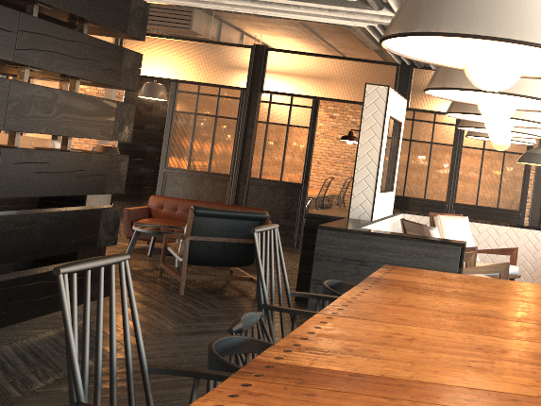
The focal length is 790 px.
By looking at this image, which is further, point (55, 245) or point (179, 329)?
point (179, 329)

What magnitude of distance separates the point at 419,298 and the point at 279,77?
7.60 metres

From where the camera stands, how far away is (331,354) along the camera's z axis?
2.40 meters

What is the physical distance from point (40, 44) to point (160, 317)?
232 centimetres

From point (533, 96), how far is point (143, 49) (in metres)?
10.1

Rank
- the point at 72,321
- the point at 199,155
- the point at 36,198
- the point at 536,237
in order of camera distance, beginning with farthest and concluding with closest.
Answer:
the point at 199,155 → the point at 536,237 → the point at 36,198 → the point at 72,321

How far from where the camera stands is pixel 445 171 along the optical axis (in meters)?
11.2

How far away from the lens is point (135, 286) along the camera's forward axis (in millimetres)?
7729

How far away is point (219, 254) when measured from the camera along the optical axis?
767cm

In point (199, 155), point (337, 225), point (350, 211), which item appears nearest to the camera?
point (337, 225)

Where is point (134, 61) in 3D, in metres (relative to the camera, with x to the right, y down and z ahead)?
(-0.96, -1.05, 6.25)

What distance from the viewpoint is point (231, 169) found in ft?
39.7

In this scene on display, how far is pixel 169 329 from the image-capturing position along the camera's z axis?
6.10 meters

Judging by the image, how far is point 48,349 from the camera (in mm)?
5371

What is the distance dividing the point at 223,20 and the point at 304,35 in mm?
1144

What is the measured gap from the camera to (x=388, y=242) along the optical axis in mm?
6225

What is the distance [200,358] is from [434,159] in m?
6.69

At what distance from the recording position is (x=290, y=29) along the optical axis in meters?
11.4

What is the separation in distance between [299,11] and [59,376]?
13.4ft

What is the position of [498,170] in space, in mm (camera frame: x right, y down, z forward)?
(3245, -454, 10991)

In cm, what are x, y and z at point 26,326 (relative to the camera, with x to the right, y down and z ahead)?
(-146, 76, 561)

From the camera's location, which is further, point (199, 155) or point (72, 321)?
point (199, 155)
